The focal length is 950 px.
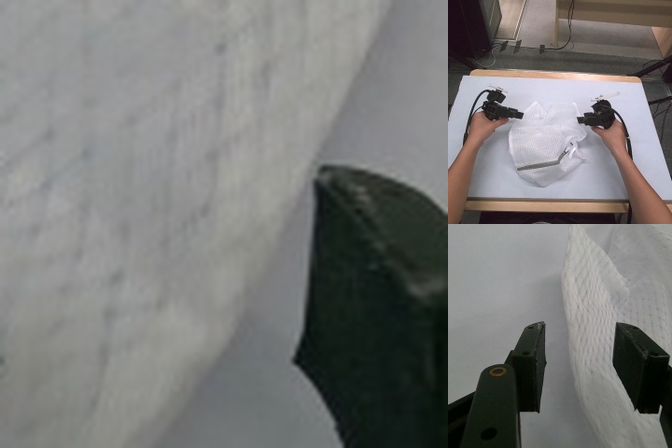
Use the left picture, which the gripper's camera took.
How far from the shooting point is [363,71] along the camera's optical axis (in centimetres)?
16.1

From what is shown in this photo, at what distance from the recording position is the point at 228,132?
5.65 inches

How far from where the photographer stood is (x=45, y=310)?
0.447 feet

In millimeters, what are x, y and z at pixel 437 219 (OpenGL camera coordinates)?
(20, 0, -95)

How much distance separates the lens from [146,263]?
0.136 m

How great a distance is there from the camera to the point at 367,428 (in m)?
0.090

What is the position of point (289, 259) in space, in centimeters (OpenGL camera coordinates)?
(0.9, -0.5, -14.4)

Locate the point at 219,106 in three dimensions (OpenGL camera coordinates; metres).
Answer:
(-0.001, 0.018, -0.146)

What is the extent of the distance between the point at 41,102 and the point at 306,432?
66 mm

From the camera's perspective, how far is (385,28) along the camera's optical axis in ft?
0.542

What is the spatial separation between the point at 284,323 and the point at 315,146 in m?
0.028

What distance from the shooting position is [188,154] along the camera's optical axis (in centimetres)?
14.2

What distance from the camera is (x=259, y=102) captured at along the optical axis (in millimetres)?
146

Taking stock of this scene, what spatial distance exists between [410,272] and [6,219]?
0.079 m

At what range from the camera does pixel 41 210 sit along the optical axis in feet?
0.471
